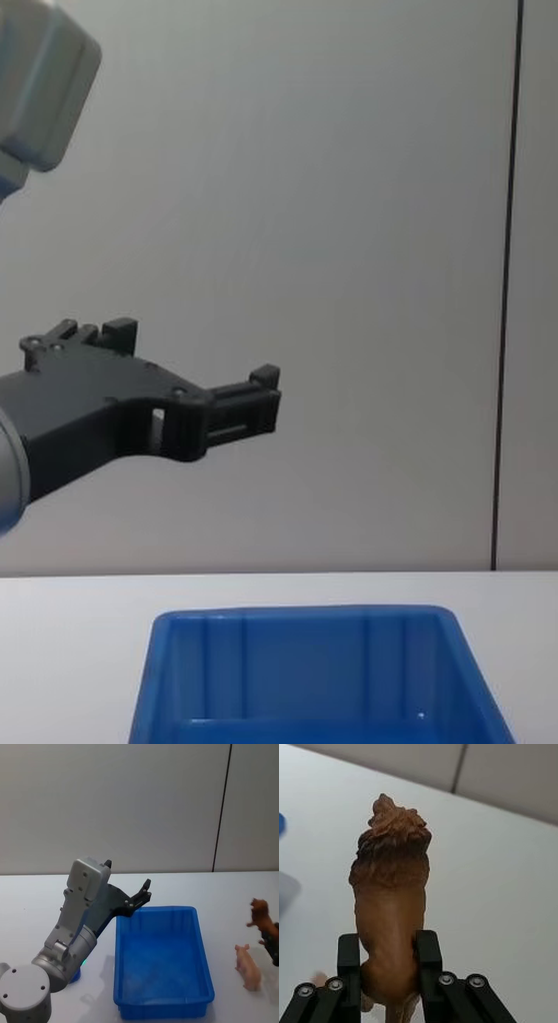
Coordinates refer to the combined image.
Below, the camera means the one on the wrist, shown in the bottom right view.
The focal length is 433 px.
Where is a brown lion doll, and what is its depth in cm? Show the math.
Location: (390, 869)
Edges: (354, 911), (423, 917)
Span in pixels = √((423 - 354)² + (917 - 911)²) = 69 px
Real span ≈ 2.7 cm
Depth = focal length × real span / span in pixels = 433 × 2.7 / 69 = 16.9 cm
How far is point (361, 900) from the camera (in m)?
0.170
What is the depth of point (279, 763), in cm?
51.5
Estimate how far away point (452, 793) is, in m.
0.519
